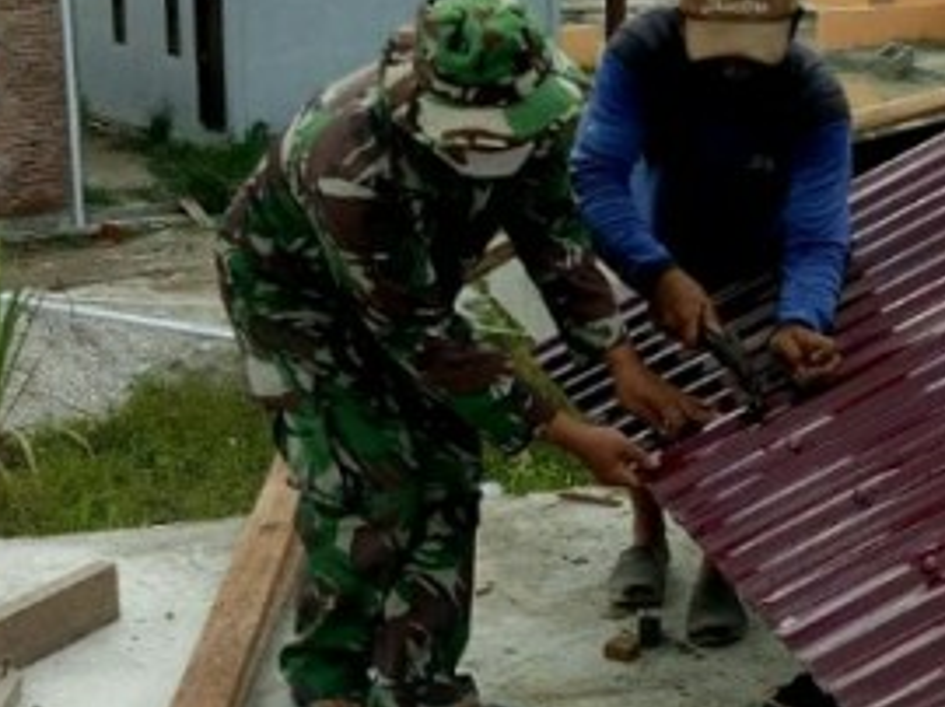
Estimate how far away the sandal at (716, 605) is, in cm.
543.8
